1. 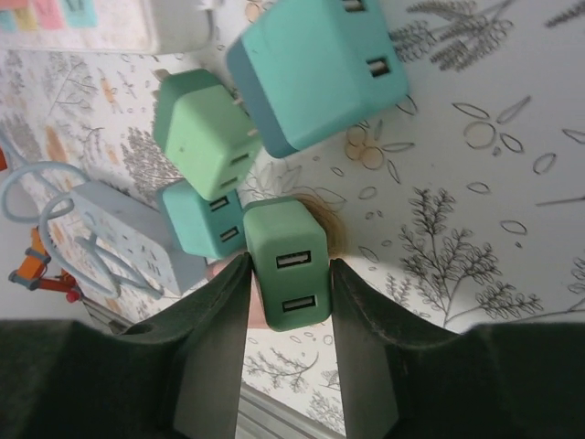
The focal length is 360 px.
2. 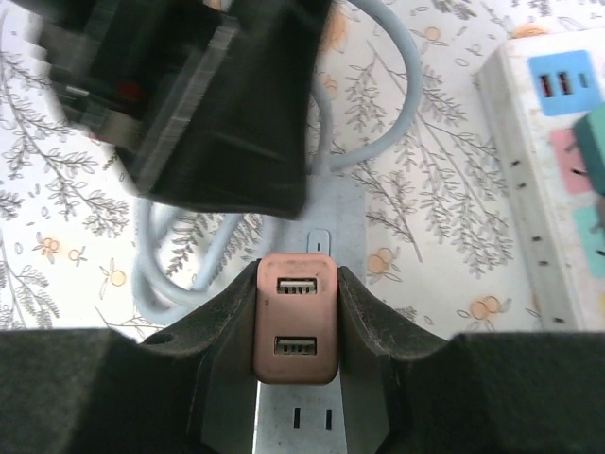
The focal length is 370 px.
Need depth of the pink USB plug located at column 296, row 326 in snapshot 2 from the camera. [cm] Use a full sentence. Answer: The depth at the pink USB plug located at column 296, row 326 in snapshot 2 is 11.2 centimeters.
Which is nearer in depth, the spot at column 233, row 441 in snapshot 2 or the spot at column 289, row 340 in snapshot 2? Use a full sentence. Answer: When the spot at column 233, row 441 in snapshot 2 and the spot at column 289, row 340 in snapshot 2 are compared by distance to the camera, the closer is the spot at column 233, row 441 in snapshot 2.
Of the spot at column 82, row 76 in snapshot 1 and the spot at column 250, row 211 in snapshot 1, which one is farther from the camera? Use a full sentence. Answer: Checking the spot at column 250, row 211 in snapshot 1 against the spot at column 82, row 76 in snapshot 1, the farther from the camera turns out to be the spot at column 82, row 76 in snapshot 1.
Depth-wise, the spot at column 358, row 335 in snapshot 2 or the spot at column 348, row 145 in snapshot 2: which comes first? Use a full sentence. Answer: Between the spot at column 358, row 335 in snapshot 2 and the spot at column 348, row 145 in snapshot 2, the one that comes first in depth is the spot at column 358, row 335 in snapshot 2.
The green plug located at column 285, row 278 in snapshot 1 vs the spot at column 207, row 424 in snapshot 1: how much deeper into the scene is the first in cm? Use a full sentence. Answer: The additional distance from the camera to the green plug located at column 285, row 278 in snapshot 1, beyond the spot at column 207, row 424 in snapshot 1, is 5.7 centimeters.
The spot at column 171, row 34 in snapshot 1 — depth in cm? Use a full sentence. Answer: The z-distance from the camera to the spot at column 171, row 34 in snapshot 1 is 14.1 centimeters.
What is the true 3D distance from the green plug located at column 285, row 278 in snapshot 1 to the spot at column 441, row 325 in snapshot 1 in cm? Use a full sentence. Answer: A string stretched from the green plug located at column 285, row 278 in snapshot 1 to the spot at column 441, row 325 in snapshot 1 would measure 6.4 centimeters.
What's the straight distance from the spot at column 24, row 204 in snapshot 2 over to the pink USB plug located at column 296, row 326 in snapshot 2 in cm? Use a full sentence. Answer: The distance from the spot at column 24, row 204 in snapshot 2 to the pink USB plug located at column 296, row 326 in snapshot 2 is 18.7 centimeters.
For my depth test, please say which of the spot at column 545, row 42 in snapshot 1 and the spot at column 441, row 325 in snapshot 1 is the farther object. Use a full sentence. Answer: Between the spot at column 545, row 42 in snapshot 1 and the spot at column 441, row 325 in snapshot 1, the greater distance from the camera belongs to the spot at column 441, row 325 in snapshot 1.
